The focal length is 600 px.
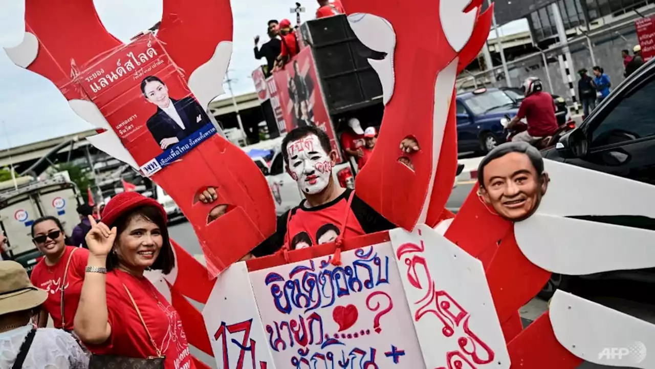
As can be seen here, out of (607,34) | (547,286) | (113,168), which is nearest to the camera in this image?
(547,286)

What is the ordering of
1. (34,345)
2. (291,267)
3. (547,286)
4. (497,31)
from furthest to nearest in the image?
1. (497,31)
2. (547,286)
3. (291,267)
4. (34,345)

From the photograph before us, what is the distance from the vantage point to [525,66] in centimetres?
1880

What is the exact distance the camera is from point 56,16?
276 cm

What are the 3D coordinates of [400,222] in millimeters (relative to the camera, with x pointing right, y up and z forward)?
(304, -158, 2492)

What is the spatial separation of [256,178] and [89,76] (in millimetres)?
899

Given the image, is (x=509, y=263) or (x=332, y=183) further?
(x=332, y=183)

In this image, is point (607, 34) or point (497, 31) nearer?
point (607, 34)

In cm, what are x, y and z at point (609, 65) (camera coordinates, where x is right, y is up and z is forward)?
(712, 300, 1509)

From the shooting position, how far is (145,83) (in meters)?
2.77

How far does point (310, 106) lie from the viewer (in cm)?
809

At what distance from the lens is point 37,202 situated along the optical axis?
12.8 m

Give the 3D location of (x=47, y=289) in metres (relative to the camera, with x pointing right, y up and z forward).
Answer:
(-1.77, -0.67, 3.79)

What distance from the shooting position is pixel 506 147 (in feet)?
7.42

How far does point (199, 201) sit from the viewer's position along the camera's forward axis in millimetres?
2863

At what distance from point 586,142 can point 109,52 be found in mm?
2969

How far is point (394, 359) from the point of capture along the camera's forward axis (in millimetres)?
2561

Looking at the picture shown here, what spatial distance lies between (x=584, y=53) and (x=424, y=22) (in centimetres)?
1533

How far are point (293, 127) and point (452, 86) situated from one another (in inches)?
260

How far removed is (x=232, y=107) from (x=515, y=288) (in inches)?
1588

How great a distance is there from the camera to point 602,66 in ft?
50.1

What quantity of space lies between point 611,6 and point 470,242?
21.5 metres

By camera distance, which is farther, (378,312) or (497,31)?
(497,31)
